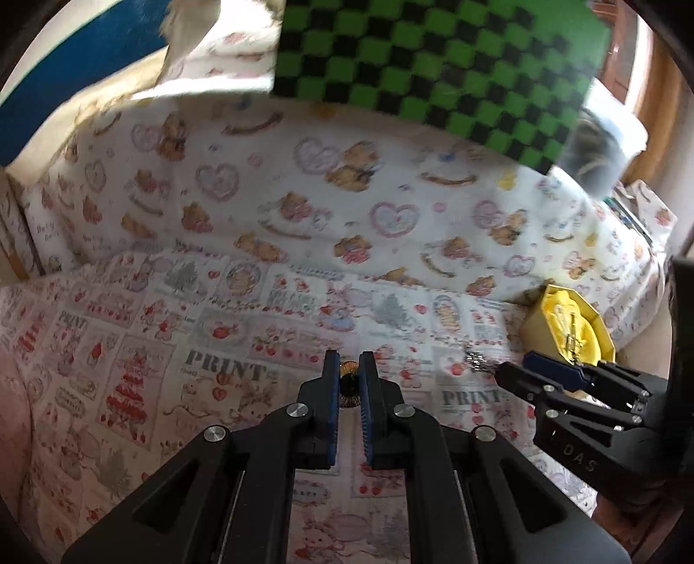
- Of the point at (524, 477) and the point at (357, 517), which sits deeper in the scene? Answer in a sentence.
- The point at (357, 517) is deeper.
- Find the depth of the point at (482, 241). Tell me briefly.
- 19.6 centimeters from the camera.
- The point at (316, 413) is how far from the camera? Tell me briefly.
- About 7.9 centimeters.
